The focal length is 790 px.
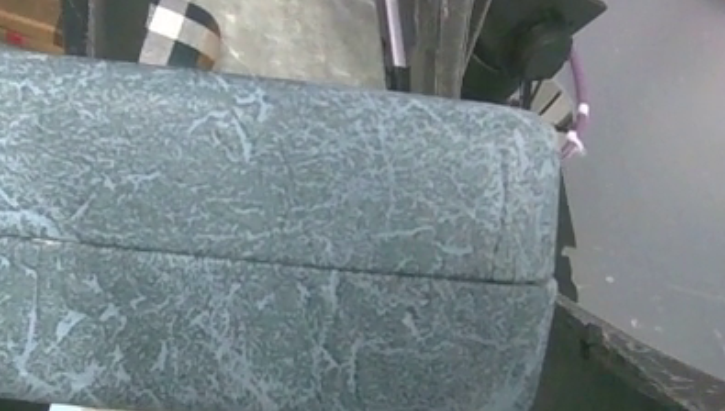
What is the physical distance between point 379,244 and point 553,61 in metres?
0.434

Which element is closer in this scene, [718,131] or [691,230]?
[691,230]

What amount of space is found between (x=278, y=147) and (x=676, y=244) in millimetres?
577

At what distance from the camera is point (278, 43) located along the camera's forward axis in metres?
0.551

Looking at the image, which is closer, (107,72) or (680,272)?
(107,72)

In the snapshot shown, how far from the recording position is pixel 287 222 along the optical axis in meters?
0.075

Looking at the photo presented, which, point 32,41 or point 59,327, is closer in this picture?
point 59,327

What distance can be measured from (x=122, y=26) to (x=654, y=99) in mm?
583

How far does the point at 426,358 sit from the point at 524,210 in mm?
17

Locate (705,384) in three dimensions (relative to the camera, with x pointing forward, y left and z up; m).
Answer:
(0.099, -0.042, -0.022)

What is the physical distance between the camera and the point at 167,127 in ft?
0.242

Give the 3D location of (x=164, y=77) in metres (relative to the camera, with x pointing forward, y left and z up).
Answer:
(0.075, 0.019, 0.012)

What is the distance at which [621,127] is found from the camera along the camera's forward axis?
63.9 centimetres

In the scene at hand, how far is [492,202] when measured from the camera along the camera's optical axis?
7.8 centimetres

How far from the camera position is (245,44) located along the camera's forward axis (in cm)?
54.0

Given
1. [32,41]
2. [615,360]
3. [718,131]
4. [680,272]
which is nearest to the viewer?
[615,360]

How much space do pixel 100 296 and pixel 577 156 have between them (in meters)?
0.562

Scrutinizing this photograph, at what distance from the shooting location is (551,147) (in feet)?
0.264

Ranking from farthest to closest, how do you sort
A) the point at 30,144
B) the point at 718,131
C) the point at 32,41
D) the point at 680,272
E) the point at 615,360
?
the point at 718,131 > the point at 680,272 > the point at 32,41 > the point at 615,360 > the point at 30,144

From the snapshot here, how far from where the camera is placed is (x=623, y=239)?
22.86 inches

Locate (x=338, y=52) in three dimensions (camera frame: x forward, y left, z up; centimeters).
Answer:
(56.9, 1.8, 11.0)

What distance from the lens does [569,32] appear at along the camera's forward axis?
474 millimetres
